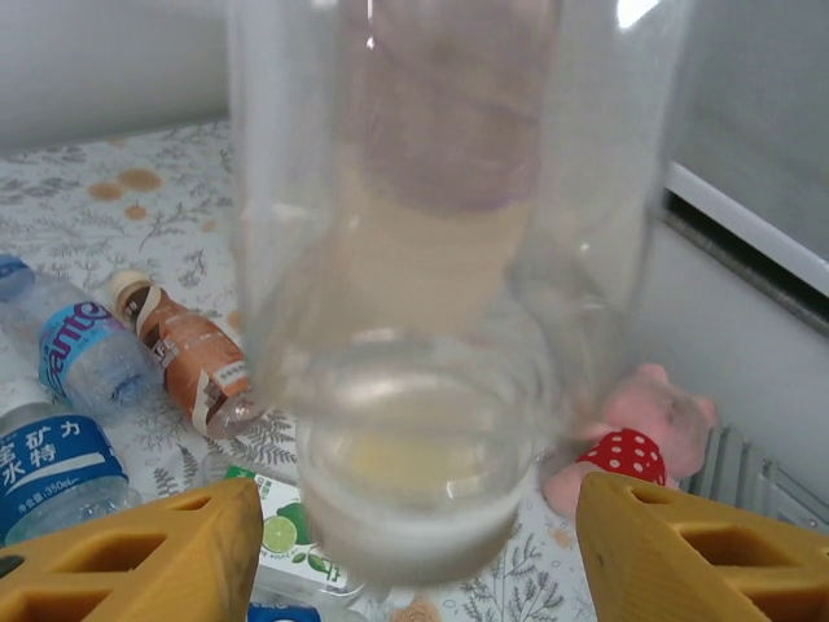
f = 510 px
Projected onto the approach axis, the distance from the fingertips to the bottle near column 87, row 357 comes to 199 mm.
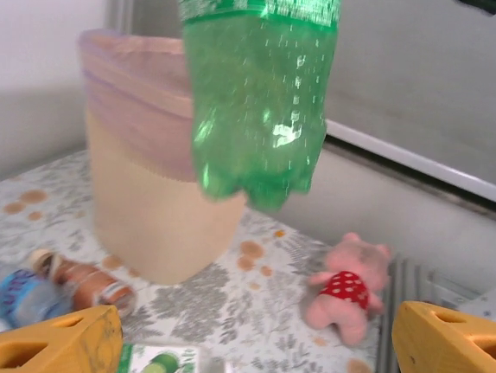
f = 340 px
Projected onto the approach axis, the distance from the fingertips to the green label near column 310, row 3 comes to 63 mm.
